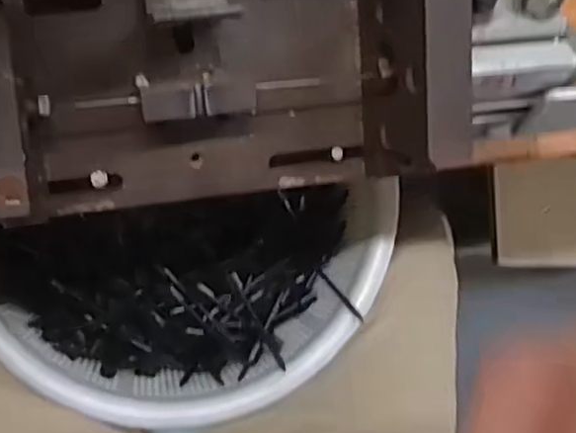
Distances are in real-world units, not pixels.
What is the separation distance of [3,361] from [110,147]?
240 millimetres

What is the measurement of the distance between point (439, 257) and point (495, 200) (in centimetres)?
40.4

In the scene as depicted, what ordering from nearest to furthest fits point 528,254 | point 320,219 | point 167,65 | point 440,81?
point 440,81
point 167,65
point 320,219
point 528,254

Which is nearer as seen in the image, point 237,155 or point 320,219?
point 237,155

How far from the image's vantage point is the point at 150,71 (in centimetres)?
29.9

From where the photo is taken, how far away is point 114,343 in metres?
0.521

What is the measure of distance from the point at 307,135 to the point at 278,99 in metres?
0.024

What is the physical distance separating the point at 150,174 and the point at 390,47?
0.414 ft

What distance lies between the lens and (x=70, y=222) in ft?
1.639

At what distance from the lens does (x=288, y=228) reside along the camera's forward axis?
0.549 meters

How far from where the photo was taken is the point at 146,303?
1.676 feet

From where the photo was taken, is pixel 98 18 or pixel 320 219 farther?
pixel 320 219

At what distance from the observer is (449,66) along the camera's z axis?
263 millimetres

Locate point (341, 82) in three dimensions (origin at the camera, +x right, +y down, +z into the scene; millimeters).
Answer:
(25, -66, 325)

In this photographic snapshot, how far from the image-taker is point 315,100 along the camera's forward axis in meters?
0.324

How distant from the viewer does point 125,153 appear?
312 mm

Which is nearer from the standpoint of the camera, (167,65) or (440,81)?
(440,81)

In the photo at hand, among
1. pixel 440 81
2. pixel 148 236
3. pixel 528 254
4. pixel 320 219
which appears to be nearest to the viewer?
pixel 440 81

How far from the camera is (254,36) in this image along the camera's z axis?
309 millimetres

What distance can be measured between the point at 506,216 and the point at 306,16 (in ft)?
2.397

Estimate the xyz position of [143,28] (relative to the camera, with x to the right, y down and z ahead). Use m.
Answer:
(-0.067, -0.086, 0.293)

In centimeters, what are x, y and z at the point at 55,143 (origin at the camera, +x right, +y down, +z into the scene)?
(-11.0, -3.4, 30.1)

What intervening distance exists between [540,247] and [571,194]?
8.8 centimetres
